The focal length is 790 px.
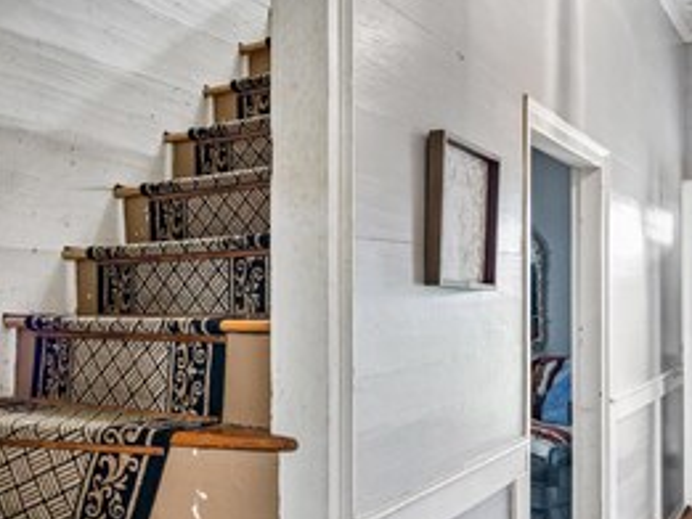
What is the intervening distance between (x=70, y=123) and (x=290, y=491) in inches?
53.1

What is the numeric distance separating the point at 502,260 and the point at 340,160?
0.91 meters

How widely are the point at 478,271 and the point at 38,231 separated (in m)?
1.19

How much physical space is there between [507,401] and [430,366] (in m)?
0.56

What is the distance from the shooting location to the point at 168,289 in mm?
2061

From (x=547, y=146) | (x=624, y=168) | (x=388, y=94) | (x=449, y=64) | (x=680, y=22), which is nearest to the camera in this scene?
(x=388, y=94)

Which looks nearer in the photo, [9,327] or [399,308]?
[399,308]

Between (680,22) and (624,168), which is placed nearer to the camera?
(624,168)

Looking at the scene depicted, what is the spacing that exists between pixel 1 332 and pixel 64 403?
27 centimetres

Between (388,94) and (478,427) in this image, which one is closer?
(388,94)

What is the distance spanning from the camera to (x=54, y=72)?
222 centimetres

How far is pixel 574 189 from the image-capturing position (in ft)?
10.8

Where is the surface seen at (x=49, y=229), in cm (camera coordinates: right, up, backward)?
(-83, 8, -220)

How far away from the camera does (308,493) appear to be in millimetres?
1408

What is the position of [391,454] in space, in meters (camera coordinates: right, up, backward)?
(0.09, -0.40, -1.59)

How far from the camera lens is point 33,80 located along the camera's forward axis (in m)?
2.16

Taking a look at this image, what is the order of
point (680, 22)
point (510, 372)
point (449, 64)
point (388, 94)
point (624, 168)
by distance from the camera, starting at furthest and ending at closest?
point (680, 22) → point (624, 168) → point (510, 372) → point (449, 64) → point (388, 94)

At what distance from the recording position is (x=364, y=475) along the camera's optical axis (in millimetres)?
1486

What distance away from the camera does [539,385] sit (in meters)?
4.73

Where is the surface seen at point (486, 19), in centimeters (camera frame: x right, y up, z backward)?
(37, 63, -214)

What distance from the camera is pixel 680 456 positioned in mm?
4626

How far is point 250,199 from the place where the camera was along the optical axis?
7.08 ft

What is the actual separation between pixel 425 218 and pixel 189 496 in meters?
0.77
